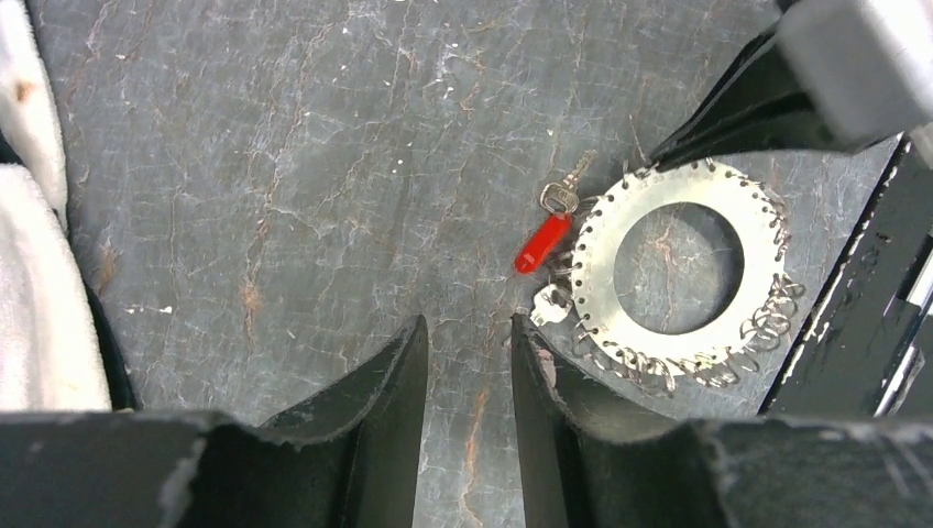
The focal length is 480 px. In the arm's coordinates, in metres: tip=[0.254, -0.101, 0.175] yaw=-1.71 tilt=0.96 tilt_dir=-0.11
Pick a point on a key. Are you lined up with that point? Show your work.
Key: at (552, 299)
Spot straight below the gripper: (480, 313)
Error right in the image ≈ 0.048 m
Error up in the image ≈ 0.009 m
Image right, in the arm's axes = (cos(yaw), sin(yaw)) = (cos(-1.71), sin(-1.71)) = (-0.139, -0.990)
Image up, in the arm's axes = (-sin(yaw), cos(yaw)) = (0.990, -0.139)
Move = error right · image right + error up · image up = 0.048 · (-0.139, -0.990) + 0.009 · (0.990, -0.139) = (0.002, -0.049) m
Goal = tip + move = (0.254, -0.101) + (0.002, -0.049) = (0.256, -0.150) m
Distance to move = √(0.002² + (-0.049)²) = 0.049 m
Lined up (within 0.02 m)? 0.049 ≥ 0.02, so no
